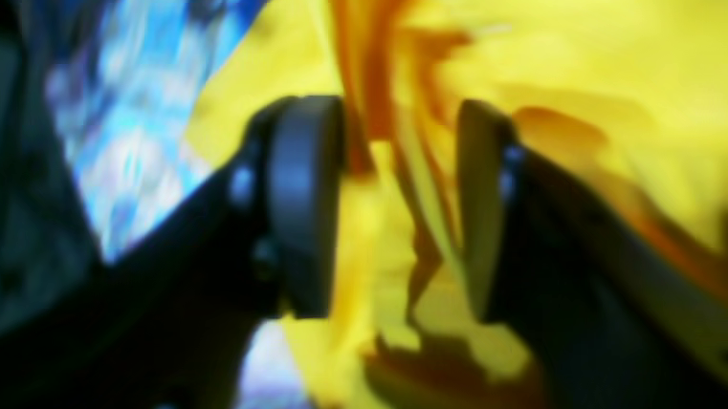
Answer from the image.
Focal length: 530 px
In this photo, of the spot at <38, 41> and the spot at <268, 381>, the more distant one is the spot at <38, 41>.
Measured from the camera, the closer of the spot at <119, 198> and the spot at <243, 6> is the spot at <243, 6>.
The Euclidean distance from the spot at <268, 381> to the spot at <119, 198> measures 12.1 cm.
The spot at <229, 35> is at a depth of 23.3 cm.
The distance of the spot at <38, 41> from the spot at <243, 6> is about 15.0 cm.
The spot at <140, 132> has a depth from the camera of 26.0 cm.
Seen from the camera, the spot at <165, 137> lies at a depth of 25.2 cm.
